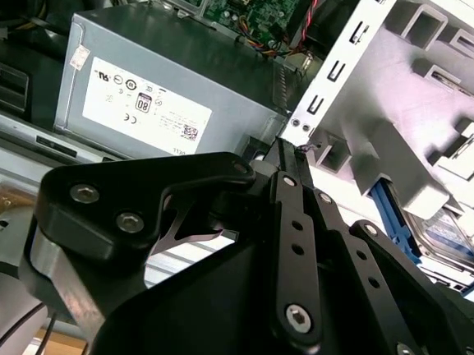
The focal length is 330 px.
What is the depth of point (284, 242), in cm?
8.3
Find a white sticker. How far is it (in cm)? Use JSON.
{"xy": [126, 103], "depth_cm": 21.0}
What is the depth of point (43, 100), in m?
0.267
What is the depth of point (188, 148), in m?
0.225
